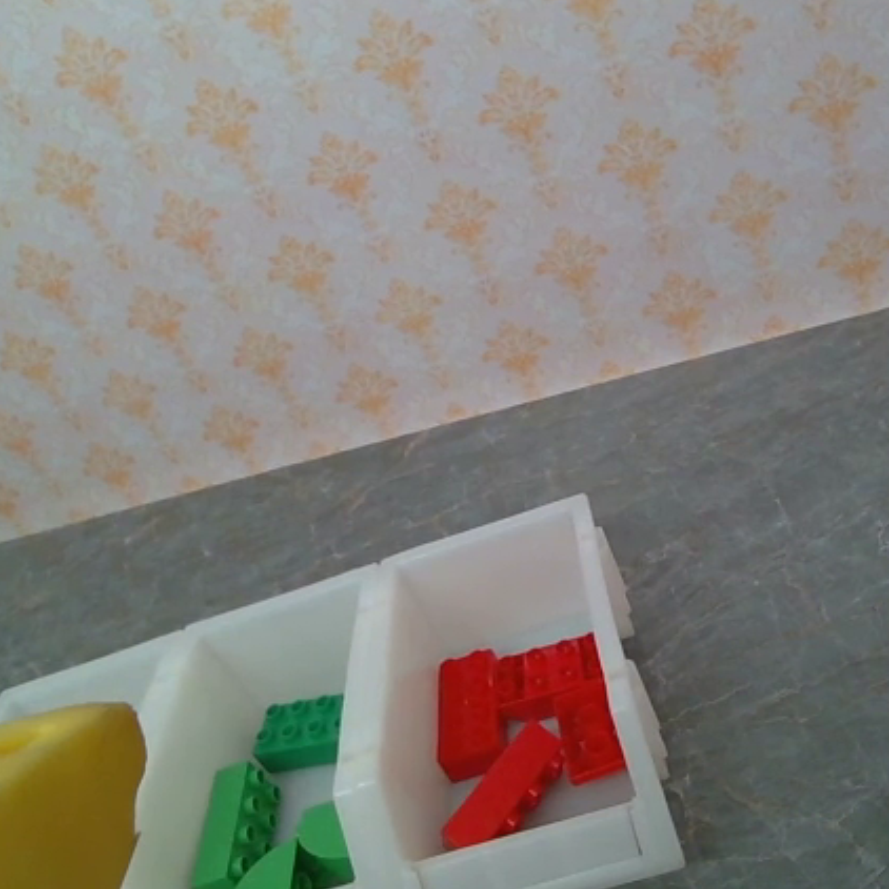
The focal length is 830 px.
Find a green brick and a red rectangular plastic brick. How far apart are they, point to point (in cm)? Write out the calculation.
Green brick: at (300, 736), depth ≈ 44.7 cm
Red rectangular plastic brick: at (515, 784), depth ≈ 36.6 cm
Offset across the image ≈ 12.2 cm
Depth offset = 44.7 - 36.6 = 8.1 cm
Total distance = √(offset across the image² + depth offset²) = √(12.2² + 8.1²) = 14.6 cm
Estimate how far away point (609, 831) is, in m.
0.330
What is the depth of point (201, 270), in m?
0.678
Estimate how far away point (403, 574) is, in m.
0.445
